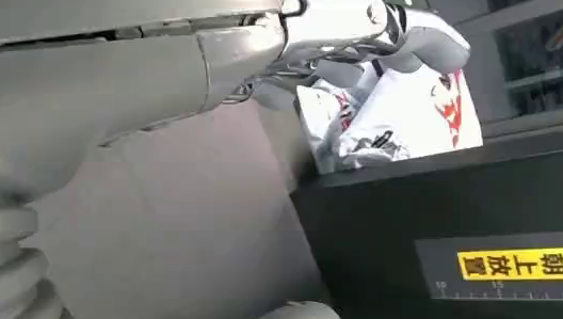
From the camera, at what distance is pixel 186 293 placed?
26.8 cm

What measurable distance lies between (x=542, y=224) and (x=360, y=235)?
0.409 ft

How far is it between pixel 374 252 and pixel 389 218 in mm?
33

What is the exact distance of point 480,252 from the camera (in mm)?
270

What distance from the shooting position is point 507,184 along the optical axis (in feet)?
0.811

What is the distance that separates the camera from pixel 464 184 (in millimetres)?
263

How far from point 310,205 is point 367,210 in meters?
0.049

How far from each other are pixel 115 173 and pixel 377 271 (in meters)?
0.188

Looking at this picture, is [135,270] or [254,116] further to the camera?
[254,116]

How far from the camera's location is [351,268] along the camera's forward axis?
13.37 inches

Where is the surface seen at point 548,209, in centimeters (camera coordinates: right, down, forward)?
(15.0, 2.8, 23.7)

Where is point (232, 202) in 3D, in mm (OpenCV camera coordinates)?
(-31, 29, 309)

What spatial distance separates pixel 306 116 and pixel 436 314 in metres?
0.188

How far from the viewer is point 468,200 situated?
0.264 meters

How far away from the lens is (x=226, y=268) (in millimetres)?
295

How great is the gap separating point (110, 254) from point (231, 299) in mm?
88

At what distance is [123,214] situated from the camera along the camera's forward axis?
0.809ft

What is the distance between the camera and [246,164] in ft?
1.071

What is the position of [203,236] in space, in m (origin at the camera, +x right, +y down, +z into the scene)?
(-0.047, 0.047, 0.285)
